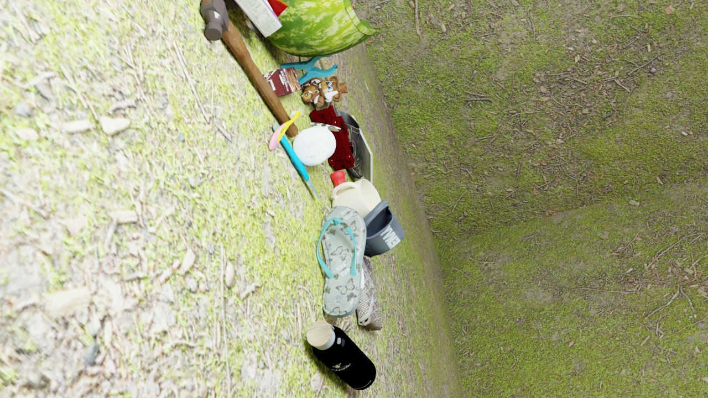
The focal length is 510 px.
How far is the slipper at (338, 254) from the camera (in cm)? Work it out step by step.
Opposite edges: (344, 206), (334, 317)
Actual size parallel to the image plane ≈ 22.0 cm
Apparent size = √((344 - 334)² + (317 - 206)²) = 111 px
Distance from the camera = focal length · actual size / apparent size = 510 · 22.0 / 111 = 101.1 cm
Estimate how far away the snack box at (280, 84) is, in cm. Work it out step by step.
Opposite edges: (266, 80), (295, 70)
Actual size parallel to the image plane ≈ 6.3 cm
Apparent size = √((295 - 266)² + (80 - 70)²) = 31 px
Distance from the camera = focal length · actual size / apparent size = 510 · 6.3 / 31 = 103.6 cm
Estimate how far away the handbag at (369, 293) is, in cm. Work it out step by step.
Opposite edges: (363, 258), (376, 330)
Actual size parallel to the image plane ≈ 17.5 cm
Apparent size = √((376 - 363)² + (330 - 258)²) = 73 px
Distance from the camera = focal length · actual size / apparent size = 510 · 17.5 / 73 = 122.3 cm
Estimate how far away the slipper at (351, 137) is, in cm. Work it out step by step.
Opposite edges: (344, 112), (359, 178)
Actual size parallel to the image plane ≈ 19.9 cm
Apparent size = √((359 - 344)² + (178 - 112)²) = 68 px
Distance from the camera = focal length · actual size / apparent size = 510 · 19.9 / 68 = 149.2 cm
